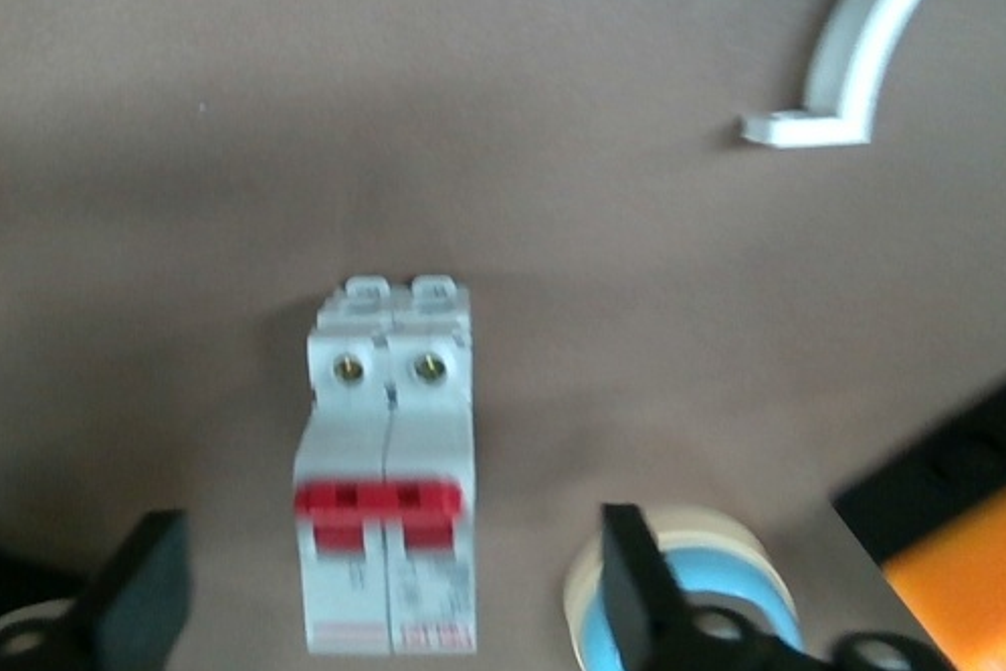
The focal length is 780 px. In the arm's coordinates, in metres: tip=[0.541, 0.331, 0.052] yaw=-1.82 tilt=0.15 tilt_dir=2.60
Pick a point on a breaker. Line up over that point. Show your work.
Breaker: pixel (386, 461)
Spot straight below the gripper: (393, 528)
Error right in the picture ≈ -0.001 m
Error up in the picture ≈ 0.019 m
Picture right, in the arm's axes = (cos(yaw), sin(yaw)) = (cos(-1.82), sin(-1.82)) = (-0.247, -0.969)
Picture up, in the arm's axes = (-sin(yaw), cos(yaw)) = (0.969, -0.247)
Move = error right × picture right + error up × picture up = -0.001 × (-0.247, -0.969) + 0.019 × (0.969, -0.247) = (0.019, -0.004) m
Target = tip + move = (0.541, 0.331) + (0.019, -0.004) = (0.560, 0.327) m
Length of the move = √(0.019² + (-0.004)²) = 0.019 m
Already lined up (within 0.02 m)? 0.019 < 0.02, so yes
